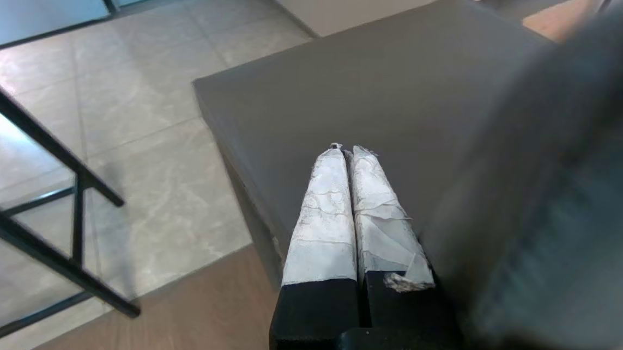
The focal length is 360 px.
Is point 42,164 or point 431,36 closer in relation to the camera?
point 431,36

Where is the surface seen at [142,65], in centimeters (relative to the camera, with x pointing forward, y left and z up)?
(166.7, 80.1, 52.3)

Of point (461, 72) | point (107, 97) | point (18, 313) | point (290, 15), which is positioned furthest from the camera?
point (290, 15)

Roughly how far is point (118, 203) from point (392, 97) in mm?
990

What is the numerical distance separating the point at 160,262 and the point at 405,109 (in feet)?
2.720

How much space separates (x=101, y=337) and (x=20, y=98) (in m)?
1.312

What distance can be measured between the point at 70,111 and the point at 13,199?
472mm

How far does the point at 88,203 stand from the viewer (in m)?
1.112

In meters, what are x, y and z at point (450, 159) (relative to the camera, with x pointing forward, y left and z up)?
(0.315, -0.125, 0.014)

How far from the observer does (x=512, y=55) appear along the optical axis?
1.369 ft

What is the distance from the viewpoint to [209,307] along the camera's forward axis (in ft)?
2.809

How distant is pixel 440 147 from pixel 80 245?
0.799 m

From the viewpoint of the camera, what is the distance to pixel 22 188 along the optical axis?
118.2 cm

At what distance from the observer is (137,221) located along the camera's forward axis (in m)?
1.047

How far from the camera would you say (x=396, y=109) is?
36.5 centimetres

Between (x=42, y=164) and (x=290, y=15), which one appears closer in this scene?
(x=42, y=164)

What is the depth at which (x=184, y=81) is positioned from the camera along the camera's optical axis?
1539 millimetres

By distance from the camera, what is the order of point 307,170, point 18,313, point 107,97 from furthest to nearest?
point 107,97
point 18,313
point 307,170

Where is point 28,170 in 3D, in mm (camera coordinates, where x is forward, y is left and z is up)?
(1246, 1008, 15)

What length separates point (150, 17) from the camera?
200.1 cm

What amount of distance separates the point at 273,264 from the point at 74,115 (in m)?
1.207

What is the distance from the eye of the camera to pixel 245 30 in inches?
70.50

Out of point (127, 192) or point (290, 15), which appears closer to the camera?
point (127, 192)
